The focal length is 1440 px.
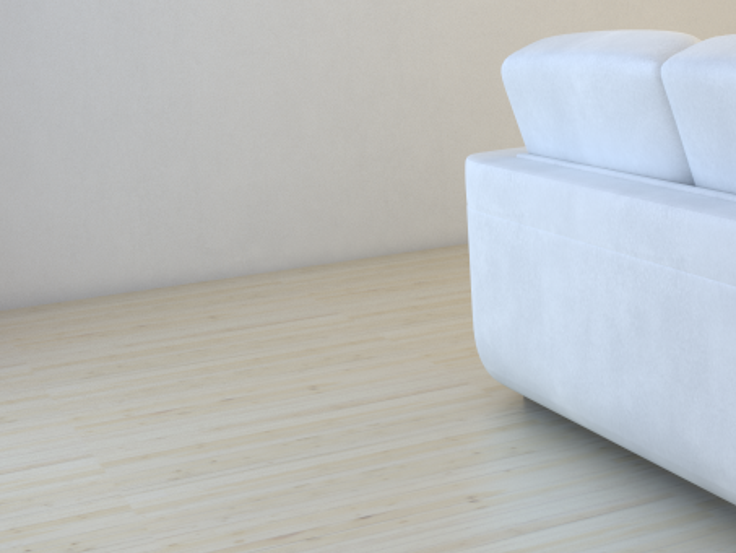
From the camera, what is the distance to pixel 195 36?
4.79 meters

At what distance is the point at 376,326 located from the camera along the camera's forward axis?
164 inches

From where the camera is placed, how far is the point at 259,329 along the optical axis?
13.9ft

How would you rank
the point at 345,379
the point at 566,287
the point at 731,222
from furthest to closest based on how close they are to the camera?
the point at 345,379 → the point at 566,287 → the point at 731,222

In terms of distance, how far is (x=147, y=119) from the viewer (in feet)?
15.7

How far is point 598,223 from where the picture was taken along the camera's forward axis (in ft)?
8.93

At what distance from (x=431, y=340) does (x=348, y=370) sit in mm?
322

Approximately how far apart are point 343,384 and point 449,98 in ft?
6.03

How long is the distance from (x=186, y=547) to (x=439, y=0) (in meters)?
2.88

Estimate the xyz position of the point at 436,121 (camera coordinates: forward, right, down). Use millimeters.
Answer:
(5159, 244, -557)

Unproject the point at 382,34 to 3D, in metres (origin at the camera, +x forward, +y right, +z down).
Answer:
(5.03, 0.05, -0.85)

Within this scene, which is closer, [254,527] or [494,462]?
[254,527]

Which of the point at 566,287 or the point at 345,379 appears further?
the point at 345,379

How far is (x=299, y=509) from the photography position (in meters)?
2.80

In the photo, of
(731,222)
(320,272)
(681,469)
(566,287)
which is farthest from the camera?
(320,272)

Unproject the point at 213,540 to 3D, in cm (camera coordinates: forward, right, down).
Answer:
(268, -27, 47)

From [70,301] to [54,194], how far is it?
35 centimetres

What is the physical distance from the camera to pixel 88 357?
4.06 meters

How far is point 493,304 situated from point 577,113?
51cm

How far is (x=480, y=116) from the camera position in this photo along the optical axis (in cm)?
522

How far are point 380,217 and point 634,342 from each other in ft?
8.35

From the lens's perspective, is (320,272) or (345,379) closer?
(345,379)

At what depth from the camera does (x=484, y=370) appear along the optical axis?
3633 mm
